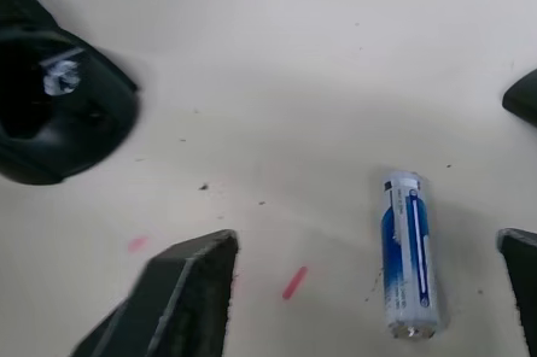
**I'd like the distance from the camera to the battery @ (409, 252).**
roughly 5.2 inches

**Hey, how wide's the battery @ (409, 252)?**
roughly 0.5 inches

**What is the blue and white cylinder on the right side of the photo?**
A battery

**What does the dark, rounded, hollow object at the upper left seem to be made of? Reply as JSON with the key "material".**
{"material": "plastic"}

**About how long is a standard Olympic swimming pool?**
50 metres

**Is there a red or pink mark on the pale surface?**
Yes, there is.

